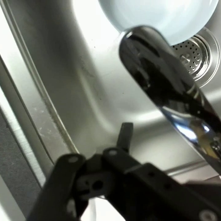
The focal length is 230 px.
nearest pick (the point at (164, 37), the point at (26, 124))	the point at (26, 124)
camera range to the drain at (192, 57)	400 millimeters
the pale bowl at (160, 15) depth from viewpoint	378 millimeters
